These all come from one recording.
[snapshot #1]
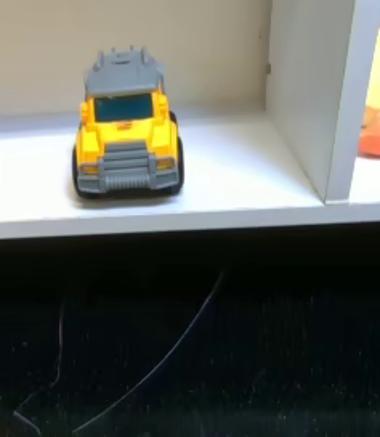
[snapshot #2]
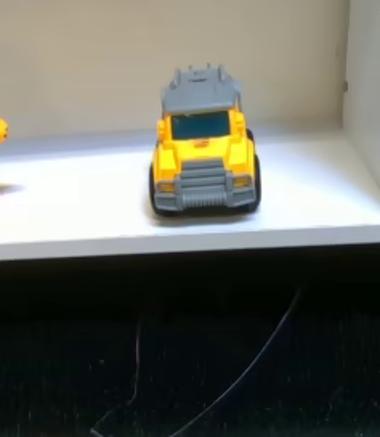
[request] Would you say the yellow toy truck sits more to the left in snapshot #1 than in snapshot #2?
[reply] yes
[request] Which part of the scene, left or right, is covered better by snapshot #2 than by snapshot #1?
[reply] left
